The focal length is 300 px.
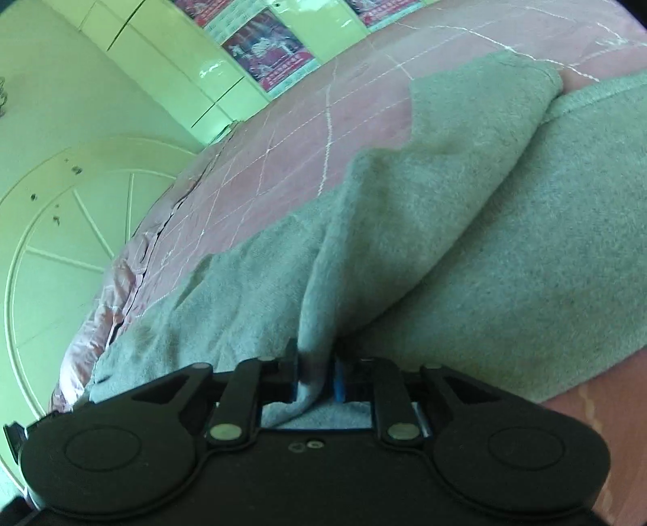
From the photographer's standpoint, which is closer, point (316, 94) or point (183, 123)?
point (316, 94)

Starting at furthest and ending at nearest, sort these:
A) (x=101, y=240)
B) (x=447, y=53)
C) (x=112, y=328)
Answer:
(x=101, y=240), (x=112, y=328), (x=447, y=53)

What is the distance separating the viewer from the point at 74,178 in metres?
1.002

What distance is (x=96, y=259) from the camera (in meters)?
1.018

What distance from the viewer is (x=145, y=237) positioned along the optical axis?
881mm

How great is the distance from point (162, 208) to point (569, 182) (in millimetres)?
1136

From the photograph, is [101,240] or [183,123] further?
[183,123]

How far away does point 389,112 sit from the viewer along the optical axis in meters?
0.337

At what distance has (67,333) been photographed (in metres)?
0.822

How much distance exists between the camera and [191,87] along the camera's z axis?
160.3cm

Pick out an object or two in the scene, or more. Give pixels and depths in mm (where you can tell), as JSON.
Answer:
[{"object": "pants", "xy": [465, 211]}, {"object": "round-patterned panel", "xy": [69, 227], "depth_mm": 940}]

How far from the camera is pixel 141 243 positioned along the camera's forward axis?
867 mm

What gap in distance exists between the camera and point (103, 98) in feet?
4.095

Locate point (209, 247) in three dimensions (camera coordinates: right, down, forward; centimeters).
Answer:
(-17.8, -5.0, 47.9)

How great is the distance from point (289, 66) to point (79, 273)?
63.44 inches

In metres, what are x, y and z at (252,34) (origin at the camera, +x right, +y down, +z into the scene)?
(-0.393, -1.461, 1.361)

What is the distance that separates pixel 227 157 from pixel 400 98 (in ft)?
2.377

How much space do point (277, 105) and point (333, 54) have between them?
86.3 cm
